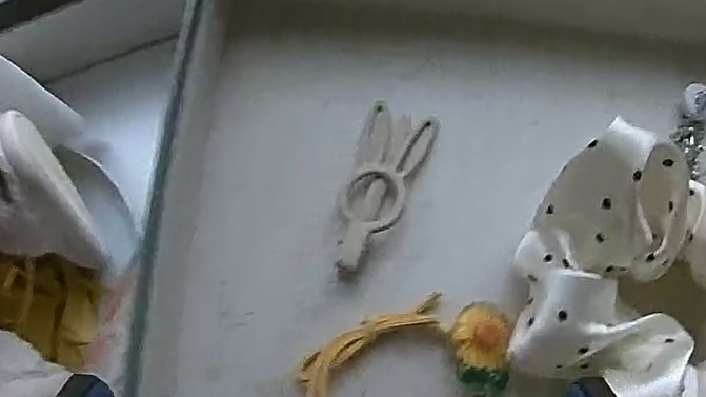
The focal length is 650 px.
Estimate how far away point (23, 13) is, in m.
0.726
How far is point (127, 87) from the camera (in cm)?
87.0
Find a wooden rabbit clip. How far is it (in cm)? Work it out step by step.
Position in the image: (390, 151)
Edge pixels: (339, 273), (406, 118)
Size in the image = sqrt((406 - 339)^2 + (273 - 118)^2) = 169 px
Actual size: about 5.2 cm
Distance = focal length * actual size / size in the image = 650 * 5.2 / 169 = 20.0 cm
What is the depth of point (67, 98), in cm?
87.1
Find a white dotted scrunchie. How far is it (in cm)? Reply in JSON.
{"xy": [624, 207], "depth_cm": 14.4}
